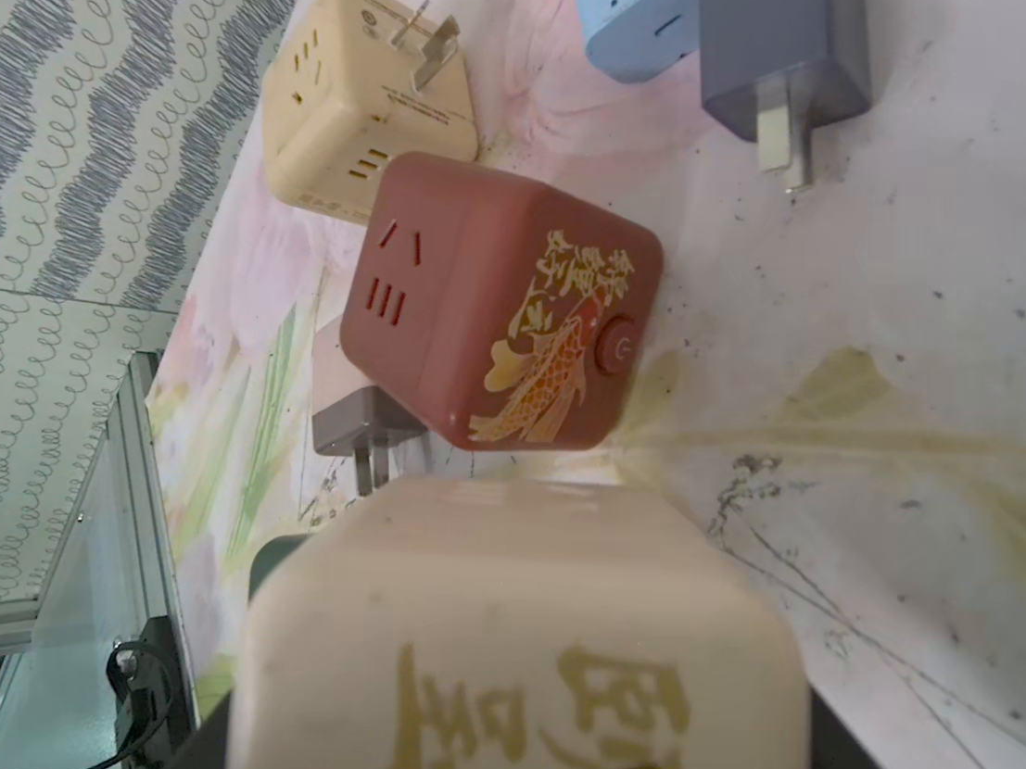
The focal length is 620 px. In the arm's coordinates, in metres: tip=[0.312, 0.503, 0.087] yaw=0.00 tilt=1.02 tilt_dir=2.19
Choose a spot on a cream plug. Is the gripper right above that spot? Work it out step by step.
Cream plug: at (517, 666)
Spot straight below the gripper: (712, 604)
Error right in the image ≈ 0.029 m (measured parallel to the ground, though from here the point appears left of the landing spot)
Error up in the image ≈ 0.007 m (measured parallel to the ground, though from here the point appears below the landing spot)
Image right, in the arm's axes = (cos(yaw), sin(yaw)) = (cos(0.00), sin(0.00)) = (1.000, 0.000)
Image up, in the arm's axes = (-sin(yaw), cos(yaw)) = (0.000, 1.000)
Move = error right × image right + error up × image up = 0.029 × (1.000, 0.000) + 0.007 × (0.000, 1.000) = (0.029, 0.007) m
Goal = tip + move = (0.312, 0.503) + (0.029, 0.007) = (0.341, 0.510) m
Distance to move = √(0.029² + 0.007²) = 0.030 m
Lined up (within 0.02 m)? 0.030 ≥ 0.02, so no
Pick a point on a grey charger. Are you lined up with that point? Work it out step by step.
Grey charger: at (788, 13)
Spot straight below the gripper: (712, 604)
Error right in the image ≈ 0.043 m
Error up in the image ≈ 0.106 m
Image right, in the arm's axes = (cos(yaw), sin(yaw)) = (cos(0.00), sin(0.00)) = (1.000, 0.000)
Image up, in the arm's axes = (-sin(yaw), cos(yaw)) = (0.000, 1.000)
Move = error right × image right + error up × image up = 0.043 × (1.000, 0.000) + 0.106 × (0.000, 1.000) = (0.043, 0.106) m
Goal = tip + move = (0.312, 0.503) + (0.043, 0.106) = (0.355, 0.609) m
Distance to move = √(0.043² + 0.106²) = 0.114 m
Lined up (within 0.02 m)? 0.114 ≥ 0.02, so no
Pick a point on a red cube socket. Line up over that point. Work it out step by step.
Red cube socket: at (498, 299)
Spot straight below the gripper: (712, 604)
Error right in the image ≈ -0.013 m
Error up in the image ≈ 0.058 m
Image right, in the arm's axes = (cos(yaw), sin(yaw)) = (cos(0.00), sin(0.00)) = (1.000, 0.000)
Image up, in the arm's axes = (-sin(yaw), cos(yaw)) = (0.000, 1.000)
Move = error right × image right + error up × image up = -0.013 × (1.000, 0.000) + 0.058 × (0.000, 1.000) = (-0.013, 0.058) m
Goal = tip + move = (0.312, 0.503) + (-0.013, 0.058) = (0.299, 0.561) m
Distance to move = √((-0.013)² + 0.058²) = 0.059 m
Lined up before the move (within 0.02 m)? 0.059 ≥ 0.02, so no
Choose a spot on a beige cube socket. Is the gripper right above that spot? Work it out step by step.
Beige cube socket: at (364, 89)
Spot straight below the gripper: (712, 604)
Error right in the image ≈ -0.074 m
Error up in the image ≈ 0.135 m
Image right, in the arm's axes = (cos(yaw), sin(yaw)) = (cos(0.00), sin(0.00)) = (1.000, 0.000)
Image up, in the arm's axes = (-sin(yaw), cos(yaw)) = (0.000, 1.000)
Move = error right × image right + error up × image up = -0.074 × (1.000, 0.000) + 0.135 × (0.000, 1.000) = (-0.074, 0.135) m
Goal = tip + move = (0.312, 0.503) + (-0.074, 0.135) = (0.238, 0.638) m
Distance to move = √((-0.074)² + 0.135²) = 0.154 m
Lined up (within 0.02 m)? 0.154 ≥ 0.02, so no
